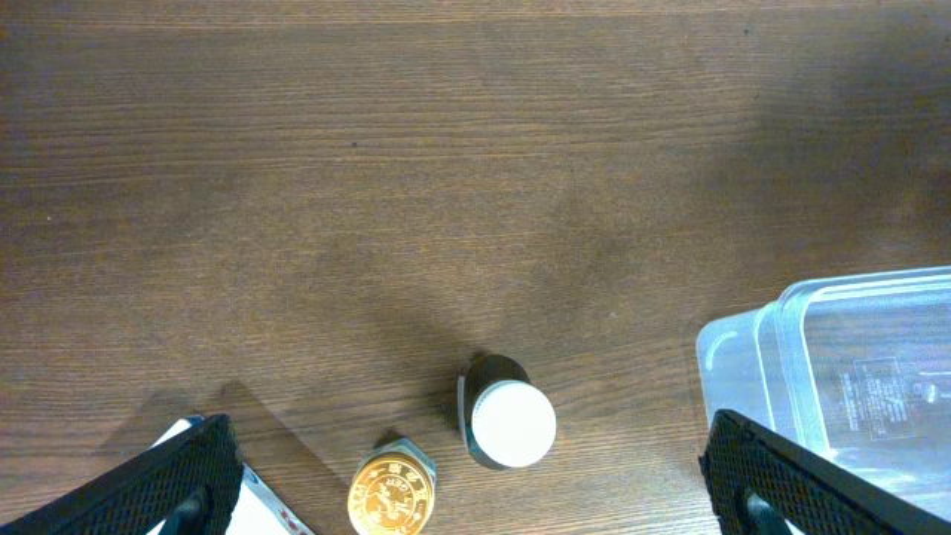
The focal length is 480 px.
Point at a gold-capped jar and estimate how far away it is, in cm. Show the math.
Position in the image: (391, 500)
Edges: (351, 486), (434, 486)
Apparent size = 434 - 351 = 83 px
Actual size ≈ 3.8 cm
Distance from the camera = focal length * actual size / apparent size = 480 * 3.8 / 83 = 22.0 cm
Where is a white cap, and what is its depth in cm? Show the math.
Position in the image: (513, 413)
Edges: (513, 381), (513, 467)
Apparent size = 467 - 381 = 86 px
Actual size ≈ 3.1 cm
Distance from the camera = focal length * actual size / apparent size = 480 * 3.1 / 86 = 17.3 cm
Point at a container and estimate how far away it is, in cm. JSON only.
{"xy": [826, 363], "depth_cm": 30.4}
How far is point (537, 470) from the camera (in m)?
0.277
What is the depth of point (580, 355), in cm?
29.4
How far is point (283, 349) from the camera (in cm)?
28.1
